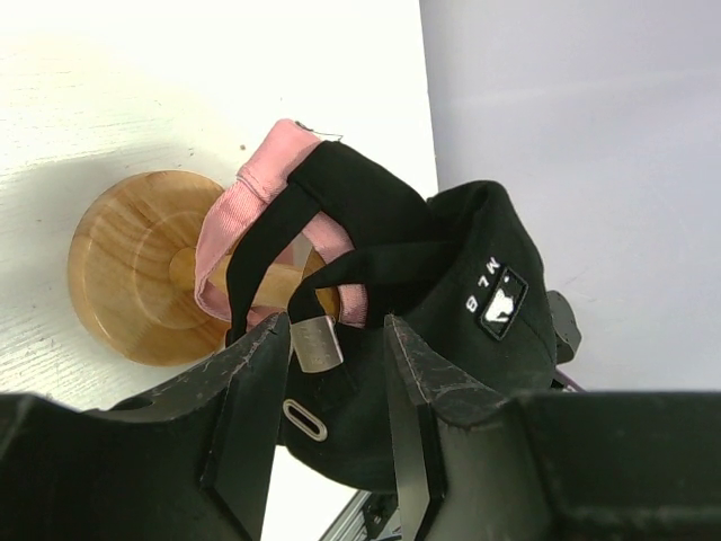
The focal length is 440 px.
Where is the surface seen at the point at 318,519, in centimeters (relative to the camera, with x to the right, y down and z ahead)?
(-4.3, 30.9, 55.7)

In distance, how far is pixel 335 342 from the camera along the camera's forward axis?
18.5cm

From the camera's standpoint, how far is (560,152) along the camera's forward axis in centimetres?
66.6

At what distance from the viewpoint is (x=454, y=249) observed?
0.202 metres

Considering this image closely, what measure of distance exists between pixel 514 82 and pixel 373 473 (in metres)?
0.642

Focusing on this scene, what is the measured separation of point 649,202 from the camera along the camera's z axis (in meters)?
0.628

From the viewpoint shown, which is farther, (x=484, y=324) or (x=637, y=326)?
(x=637, y=326)

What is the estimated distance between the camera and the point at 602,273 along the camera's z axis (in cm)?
69.9

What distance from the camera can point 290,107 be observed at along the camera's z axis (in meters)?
0.454

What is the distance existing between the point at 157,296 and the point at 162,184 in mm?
84

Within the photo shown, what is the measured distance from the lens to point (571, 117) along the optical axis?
0.641m

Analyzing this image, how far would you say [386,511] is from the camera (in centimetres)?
66.7

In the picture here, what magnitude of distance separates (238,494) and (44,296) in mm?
277

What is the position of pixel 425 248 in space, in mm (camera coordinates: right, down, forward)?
(32, -12, 195)

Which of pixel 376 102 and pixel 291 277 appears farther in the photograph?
pixel 376 102

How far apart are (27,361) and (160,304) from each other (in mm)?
89

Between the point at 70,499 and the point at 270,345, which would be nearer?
the point at 70,499

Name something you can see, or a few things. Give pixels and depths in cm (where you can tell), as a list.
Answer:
- pink inner band (225, 225)
- metal buckle (317, 344): 18.2 cm
- wooden stand (135, 271): 31.4 cm
